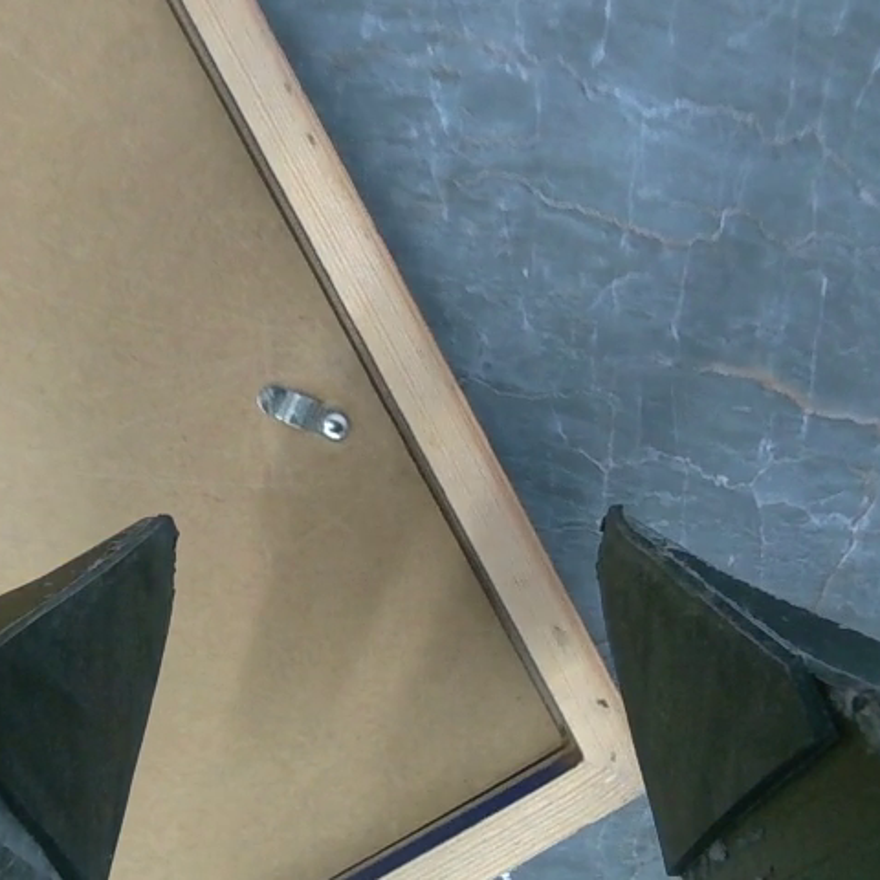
the small metal clip separation from fingertips:
6.1 cm
fingertip-to-board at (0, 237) distance:
12.3 cm
